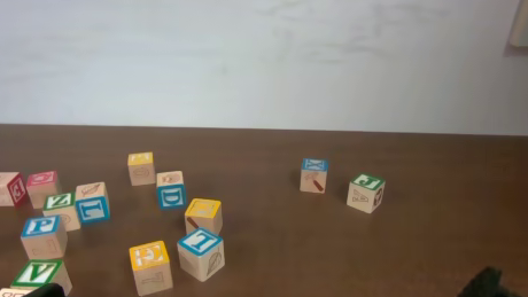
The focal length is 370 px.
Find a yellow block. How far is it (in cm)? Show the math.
Location: (149, 256)
Endpoints: (131, 260), (166, 250)
Size in the image = √((166 - 131)² + (260 - 250)²) = 36 px
Actual size ≈ 3.0 cm
Depth = focal length × actual size / size in the image = 370 × 3.0 / 36 = 30.8 cm
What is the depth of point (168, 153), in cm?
56.6
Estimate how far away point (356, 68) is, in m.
0.586
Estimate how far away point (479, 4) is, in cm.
53.1
